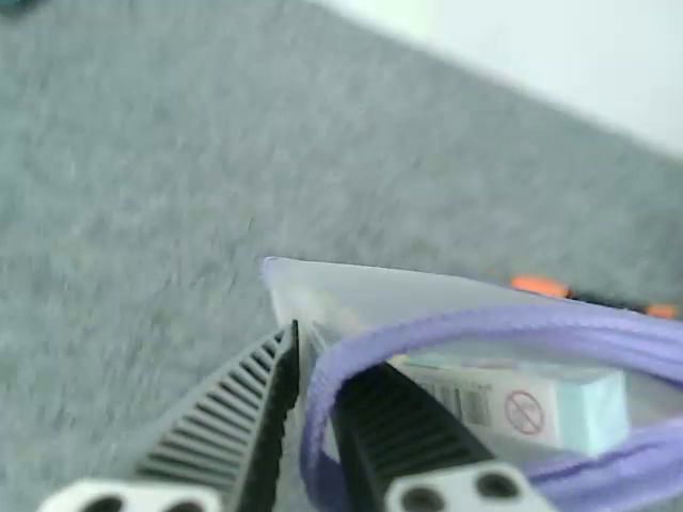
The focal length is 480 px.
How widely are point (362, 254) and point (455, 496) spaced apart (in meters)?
0.27

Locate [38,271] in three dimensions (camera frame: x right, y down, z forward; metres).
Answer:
(-0.175, 0.008, 0.280)

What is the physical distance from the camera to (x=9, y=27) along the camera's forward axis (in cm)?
35.0

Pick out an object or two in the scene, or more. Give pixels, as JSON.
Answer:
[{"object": "small pale blue box", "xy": [512, 399]}]

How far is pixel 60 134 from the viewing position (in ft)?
1.06

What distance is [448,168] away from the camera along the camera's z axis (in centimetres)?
39.7

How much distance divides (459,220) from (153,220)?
223mm

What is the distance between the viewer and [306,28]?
428mm

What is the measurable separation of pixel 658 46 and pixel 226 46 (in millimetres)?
360

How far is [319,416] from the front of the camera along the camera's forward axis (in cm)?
10.5

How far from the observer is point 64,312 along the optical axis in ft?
0.90

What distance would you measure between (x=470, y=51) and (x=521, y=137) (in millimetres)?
95

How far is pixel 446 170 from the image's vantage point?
39.5 centimetres

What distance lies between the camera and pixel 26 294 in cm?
27.3

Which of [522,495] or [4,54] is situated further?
[4,54]

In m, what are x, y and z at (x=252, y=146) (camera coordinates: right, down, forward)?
(-0.065, -0.082, 0.357)

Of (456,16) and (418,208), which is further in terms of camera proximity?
(456,16)

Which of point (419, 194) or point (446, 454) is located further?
point (419, 194)
